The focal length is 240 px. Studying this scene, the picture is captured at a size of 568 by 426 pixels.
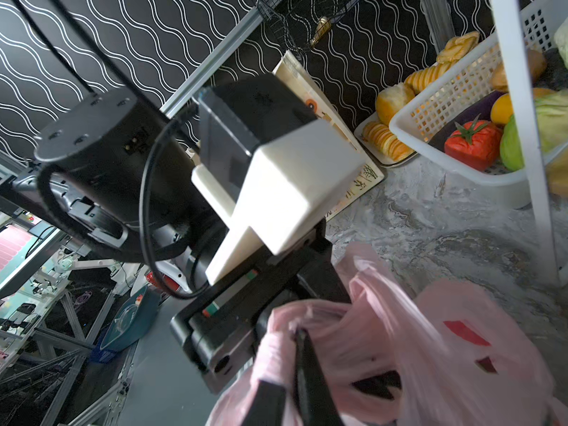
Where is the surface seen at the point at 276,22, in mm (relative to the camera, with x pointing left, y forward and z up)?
(18, 545, 417)

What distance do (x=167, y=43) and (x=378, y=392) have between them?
0.673 m

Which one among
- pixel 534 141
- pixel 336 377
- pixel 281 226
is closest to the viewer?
pixel 281 226

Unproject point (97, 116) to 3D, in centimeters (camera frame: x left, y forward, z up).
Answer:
(9.5, 12.2, 4.6)

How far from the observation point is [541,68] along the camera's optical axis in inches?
13.97

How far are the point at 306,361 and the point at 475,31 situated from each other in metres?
0.791

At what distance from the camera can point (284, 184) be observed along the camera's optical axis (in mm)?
60

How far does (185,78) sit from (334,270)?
1.993ft

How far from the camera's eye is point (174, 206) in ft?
0.481

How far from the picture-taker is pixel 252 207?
7.1 cm

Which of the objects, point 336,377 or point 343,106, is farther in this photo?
point 343,106

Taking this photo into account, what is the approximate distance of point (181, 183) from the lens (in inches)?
5.71

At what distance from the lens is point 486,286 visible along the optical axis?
0.296 meters

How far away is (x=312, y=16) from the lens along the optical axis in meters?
0.553

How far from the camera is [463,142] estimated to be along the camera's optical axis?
1.176 ft

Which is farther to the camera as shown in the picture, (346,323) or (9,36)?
(9,36)

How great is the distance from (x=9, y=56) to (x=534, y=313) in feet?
3.105

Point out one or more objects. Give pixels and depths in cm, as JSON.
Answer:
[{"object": "bag handle", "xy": [316, 319], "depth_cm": 10.3}]
